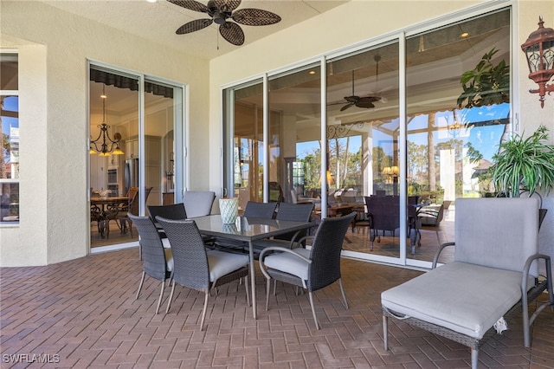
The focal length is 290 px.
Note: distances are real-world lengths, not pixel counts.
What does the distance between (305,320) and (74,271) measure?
315 centimetres

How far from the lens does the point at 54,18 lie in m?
4.20

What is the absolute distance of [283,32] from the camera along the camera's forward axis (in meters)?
5.04

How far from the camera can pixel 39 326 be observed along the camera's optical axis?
233 cm

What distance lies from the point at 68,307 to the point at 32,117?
289cm

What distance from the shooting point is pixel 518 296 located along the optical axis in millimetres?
1930

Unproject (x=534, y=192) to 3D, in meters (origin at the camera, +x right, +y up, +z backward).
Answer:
(2.55, -0.08, -2.91)

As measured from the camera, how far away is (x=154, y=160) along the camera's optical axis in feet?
18.7

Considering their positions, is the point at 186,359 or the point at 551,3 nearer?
the point at 186,359

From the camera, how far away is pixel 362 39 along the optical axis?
13.5 ft

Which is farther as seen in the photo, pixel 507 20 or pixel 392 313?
pixel 507 20

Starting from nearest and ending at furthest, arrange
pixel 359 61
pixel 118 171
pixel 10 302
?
pixel 10 302 → pixel 359 61 → pixel 118 171

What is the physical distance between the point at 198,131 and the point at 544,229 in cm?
562

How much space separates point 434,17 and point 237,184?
4322 mm

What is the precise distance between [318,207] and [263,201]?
1131 millimetres

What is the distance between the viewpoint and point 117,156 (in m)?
7.23

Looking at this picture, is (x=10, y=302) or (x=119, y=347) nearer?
(x=119, y=347)

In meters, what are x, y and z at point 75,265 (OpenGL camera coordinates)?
(-2.77, -1.11, -4.05)

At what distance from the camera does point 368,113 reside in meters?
8.80

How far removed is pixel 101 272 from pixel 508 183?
4645mm

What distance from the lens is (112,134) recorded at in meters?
7.35

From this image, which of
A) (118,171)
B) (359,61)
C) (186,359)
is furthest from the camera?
(118,171)

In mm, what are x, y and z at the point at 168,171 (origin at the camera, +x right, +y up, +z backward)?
(-2214, 273, -5988)
